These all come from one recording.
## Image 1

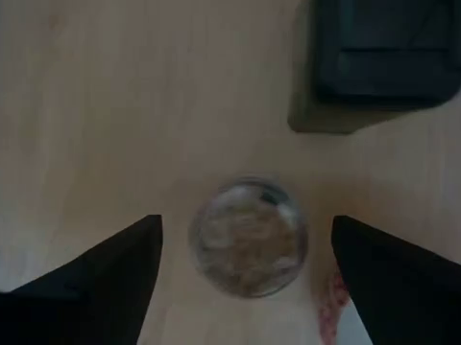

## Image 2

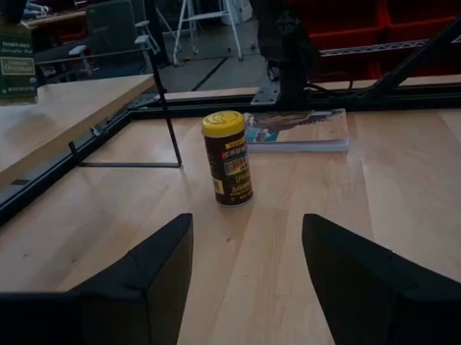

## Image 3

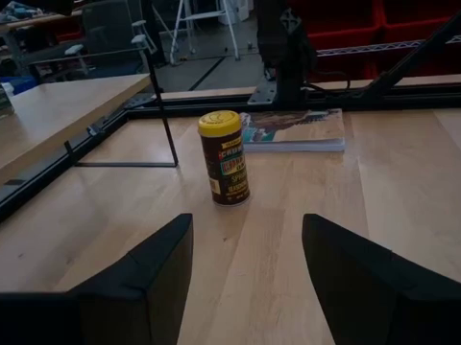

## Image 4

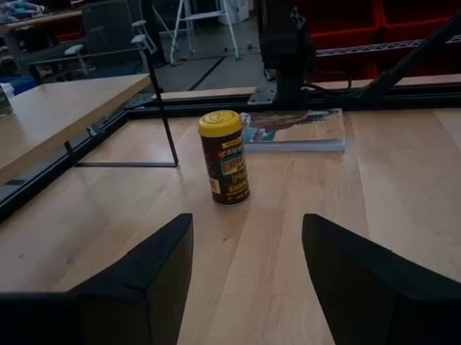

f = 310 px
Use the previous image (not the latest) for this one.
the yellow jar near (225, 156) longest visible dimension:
11.4 cm
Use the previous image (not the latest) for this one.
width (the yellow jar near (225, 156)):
4.6 cm
